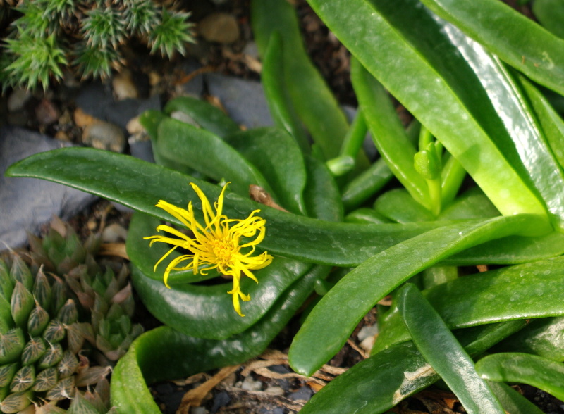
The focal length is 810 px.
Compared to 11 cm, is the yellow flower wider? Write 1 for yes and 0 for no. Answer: 0
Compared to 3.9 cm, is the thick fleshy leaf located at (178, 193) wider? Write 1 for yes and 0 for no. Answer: 0
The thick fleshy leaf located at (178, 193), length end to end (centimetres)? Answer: 16.1 cm.
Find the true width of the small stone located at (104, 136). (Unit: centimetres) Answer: 1.2 cm.
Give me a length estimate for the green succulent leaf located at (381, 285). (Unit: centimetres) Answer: 9.4 cm.
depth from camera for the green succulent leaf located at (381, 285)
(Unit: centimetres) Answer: 27.1 cm.
